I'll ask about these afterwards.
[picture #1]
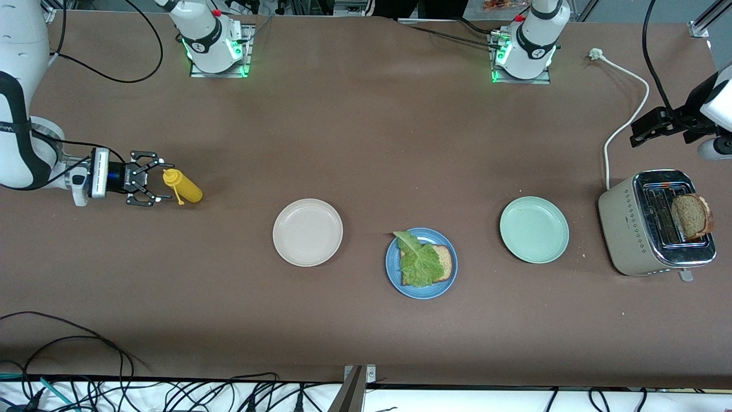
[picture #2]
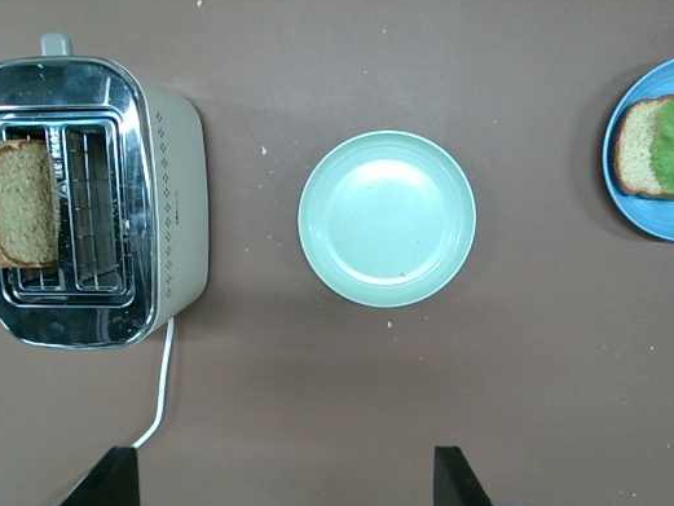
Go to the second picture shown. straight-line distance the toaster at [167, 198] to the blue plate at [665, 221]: 539 millimetres
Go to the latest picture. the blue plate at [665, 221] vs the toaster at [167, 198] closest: the toaster
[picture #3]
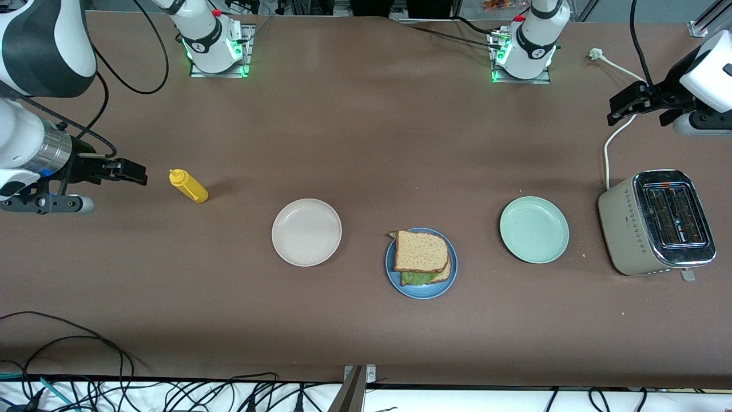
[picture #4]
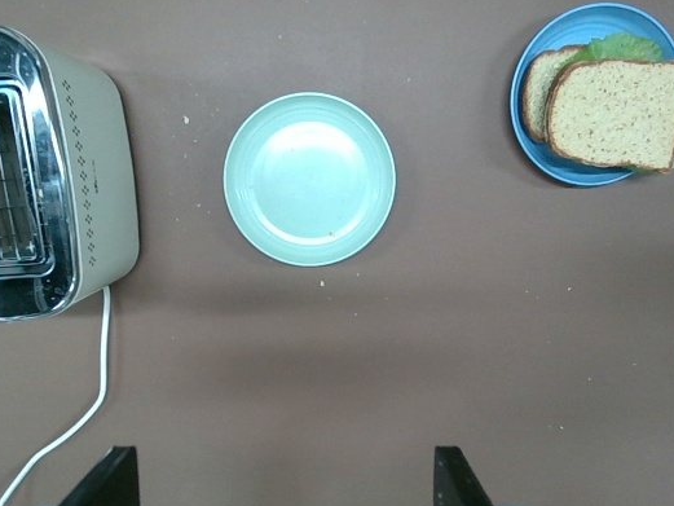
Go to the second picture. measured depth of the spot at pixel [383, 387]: 620 millimetres
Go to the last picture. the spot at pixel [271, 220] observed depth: 603 millimetres
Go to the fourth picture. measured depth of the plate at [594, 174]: 609 millimetres
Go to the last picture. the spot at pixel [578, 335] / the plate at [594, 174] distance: 208 millimetres
